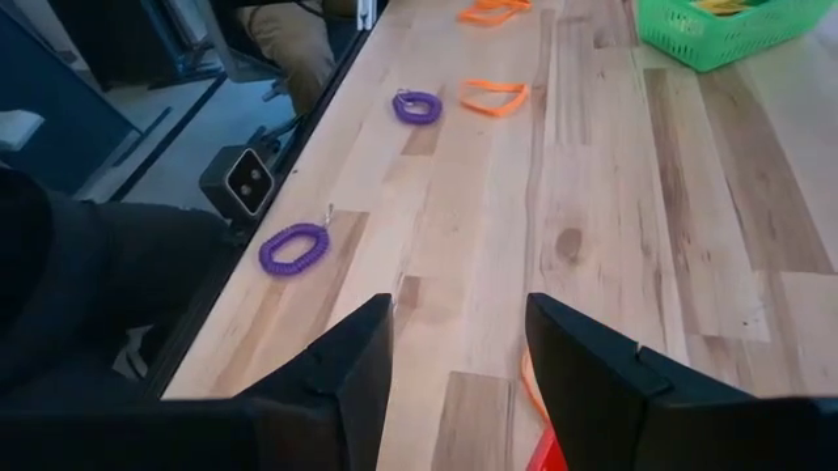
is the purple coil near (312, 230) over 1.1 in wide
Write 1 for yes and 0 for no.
1
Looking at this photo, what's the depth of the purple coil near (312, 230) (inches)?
The z-distance from the camera to the purple coil near (312, 230) is 13.3 in.
